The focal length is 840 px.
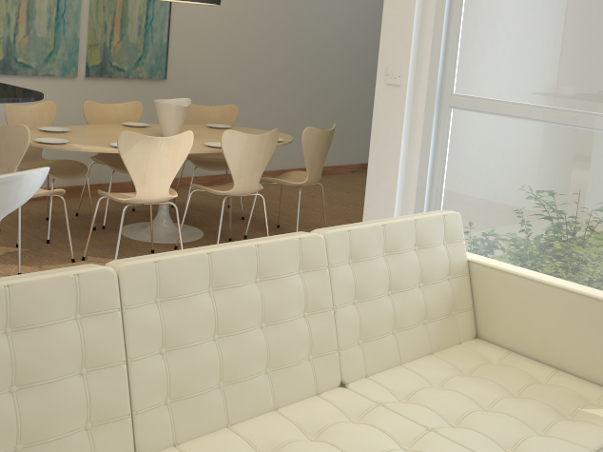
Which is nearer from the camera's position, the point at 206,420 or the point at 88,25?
the point at 206,420

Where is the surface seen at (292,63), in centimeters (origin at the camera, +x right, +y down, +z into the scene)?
(-10, -170, 870)

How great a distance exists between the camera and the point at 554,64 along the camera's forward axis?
4595 mm

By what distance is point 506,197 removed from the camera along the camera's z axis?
491 centimetres

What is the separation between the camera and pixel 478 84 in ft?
16.3

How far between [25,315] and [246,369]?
71cm

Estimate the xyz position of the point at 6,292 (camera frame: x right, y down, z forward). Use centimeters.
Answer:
(-69, 15, 202)

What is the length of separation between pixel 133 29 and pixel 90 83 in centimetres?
61

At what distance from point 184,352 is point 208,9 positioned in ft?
19.5

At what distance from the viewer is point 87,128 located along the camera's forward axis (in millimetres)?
6173

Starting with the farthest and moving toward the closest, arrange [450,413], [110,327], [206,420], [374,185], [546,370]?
[374,185] → [546,370] → [450,413] → [206,420] → [110,327]

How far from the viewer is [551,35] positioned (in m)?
4.59

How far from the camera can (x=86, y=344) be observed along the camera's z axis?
2.16m

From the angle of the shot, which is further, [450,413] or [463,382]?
[463,382]

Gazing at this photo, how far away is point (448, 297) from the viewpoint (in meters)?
3.22

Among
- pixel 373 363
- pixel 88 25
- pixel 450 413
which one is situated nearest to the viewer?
pixel 450 413

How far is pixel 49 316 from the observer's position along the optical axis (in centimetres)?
209

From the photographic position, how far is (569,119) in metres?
4.56

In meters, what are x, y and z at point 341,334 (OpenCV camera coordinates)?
(0.13, 0.35, 2.80)

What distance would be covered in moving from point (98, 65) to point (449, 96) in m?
3.35

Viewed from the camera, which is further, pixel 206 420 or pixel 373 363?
pixel 373 363

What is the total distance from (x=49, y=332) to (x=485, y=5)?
3.60 meters

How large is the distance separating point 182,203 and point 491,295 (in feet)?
14.8
